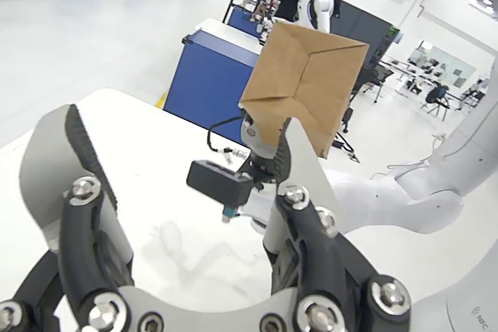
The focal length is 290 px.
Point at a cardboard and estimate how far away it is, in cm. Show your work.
Location: (305, 72)
Edges: (253, 71), (348, 104)
Size in the image = √((348 - 253)² + (104 - 71)²) = 101 px
True size ≈ 8.2 cm
Distance from the camera = focal length × true size / size in the image = 290 × 8.2 / 101 = 23.5 cm
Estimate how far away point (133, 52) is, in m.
3.091
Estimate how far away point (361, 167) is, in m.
2.763
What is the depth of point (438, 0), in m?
6.237
